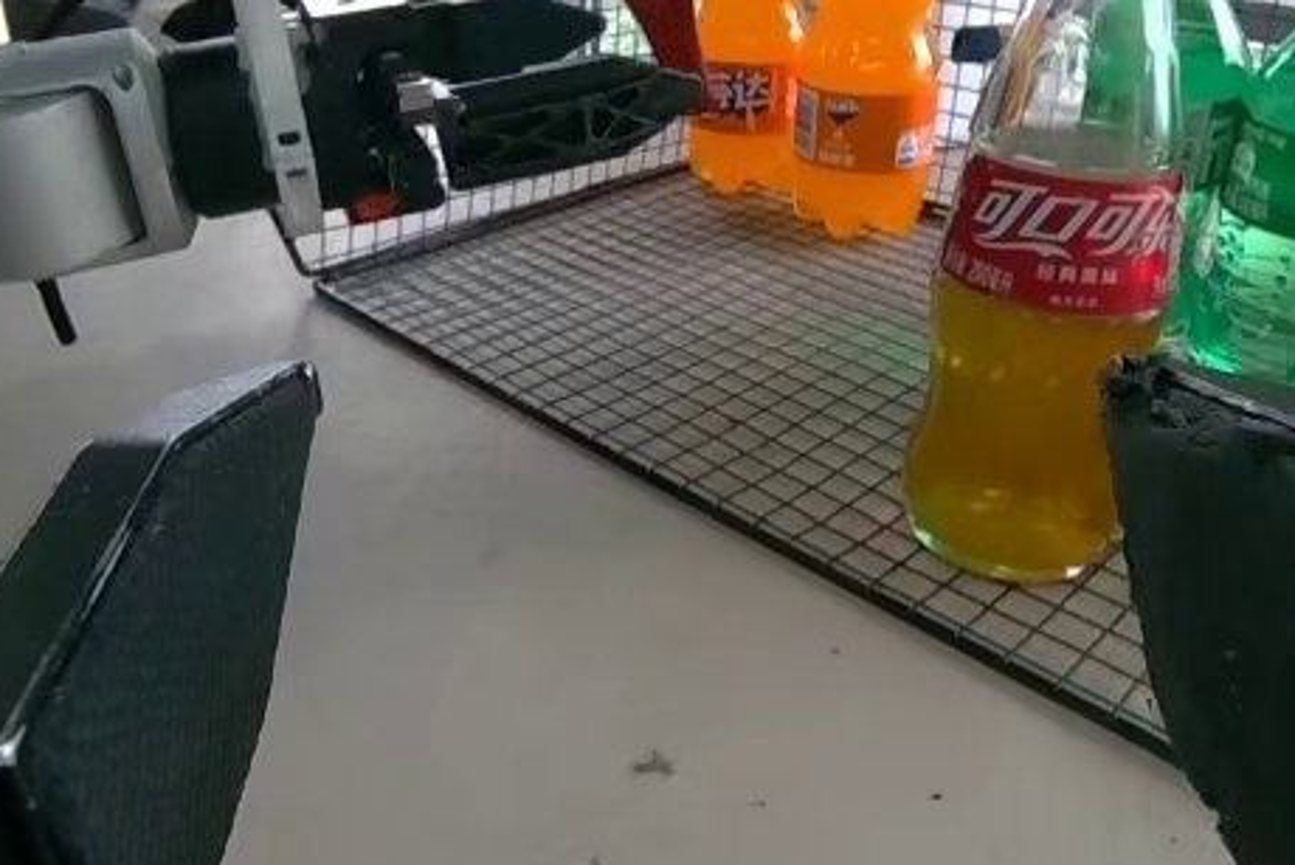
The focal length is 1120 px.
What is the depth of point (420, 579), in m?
0.29
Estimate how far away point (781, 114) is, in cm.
52.5
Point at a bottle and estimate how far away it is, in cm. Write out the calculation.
Pixel: (865, 116)
Opposite edges: (805, 41), (932, 51)
Size in the image = √((932 − 805)² + (51 − 41)²) = 127 px
Physical size ≈ 5.2 cm
Depth = focal length × physical size / size in the image = 1120 × 5.2 / 127 = 45.9 cm
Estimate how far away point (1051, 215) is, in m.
0.26
